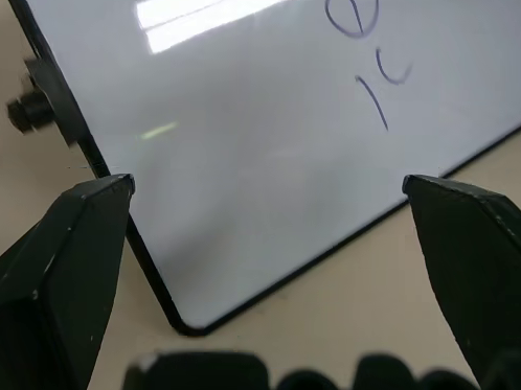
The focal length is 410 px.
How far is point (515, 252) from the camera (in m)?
0.07
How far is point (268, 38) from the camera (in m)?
0.17
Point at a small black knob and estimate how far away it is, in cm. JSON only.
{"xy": [28, 109], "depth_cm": 13.7}
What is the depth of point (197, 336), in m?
0.17
